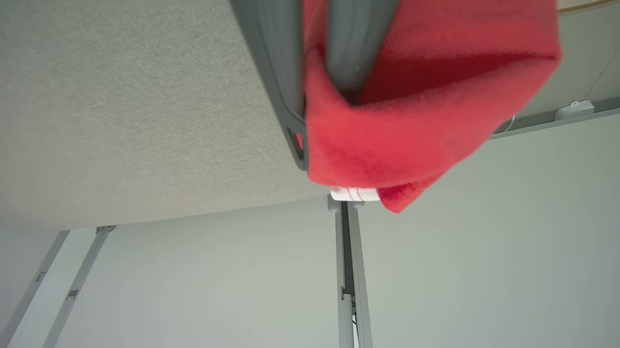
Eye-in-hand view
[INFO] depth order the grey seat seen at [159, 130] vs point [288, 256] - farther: point [288, 256]
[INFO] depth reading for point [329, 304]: 0.61 meters
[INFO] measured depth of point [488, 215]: 0.60 meters
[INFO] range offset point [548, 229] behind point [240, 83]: 0.28 meters
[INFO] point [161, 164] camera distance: 0.36 meters
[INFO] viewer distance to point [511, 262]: 0.53 meters
